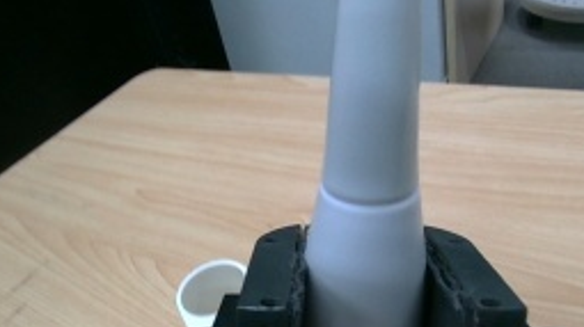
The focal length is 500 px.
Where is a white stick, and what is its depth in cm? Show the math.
Position in the image: (362, 252)
Opposite edges: (310, 233), (423, 237)
Span in pixels = sqrt((423 - 310)^2 + (237 - 233)^2) = 113 px
Physical span: about 2.0 cm
Depth = focal length * physical span / span in pixels = 500 * 2.0 / 113 = 8.8 cm
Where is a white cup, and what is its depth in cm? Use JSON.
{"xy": [216, 280], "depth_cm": 15.1}
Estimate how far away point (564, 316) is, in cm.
22.2
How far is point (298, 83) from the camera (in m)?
0.448
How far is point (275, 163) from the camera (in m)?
0.360
